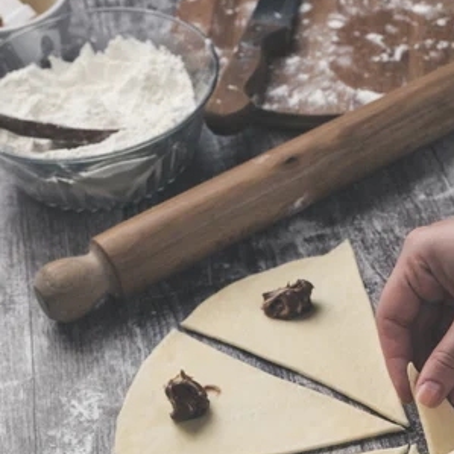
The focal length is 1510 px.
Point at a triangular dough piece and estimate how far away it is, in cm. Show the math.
Position in the image: (228, 419)
Endpoints: (119, 416), (395, 425)
Apparent span = sqrt((395 - 119)**2 + (425 - 416)**2) = 276 px
True span ~ 15.5 cm
Depth = focal length * true span / apparent span = 1510 * 15.5 / 276 = 84.8 cm
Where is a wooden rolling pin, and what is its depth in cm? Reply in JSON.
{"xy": [313, 164], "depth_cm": 95.5}
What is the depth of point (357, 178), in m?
0.982
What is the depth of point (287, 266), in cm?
94.0
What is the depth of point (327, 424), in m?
0.846
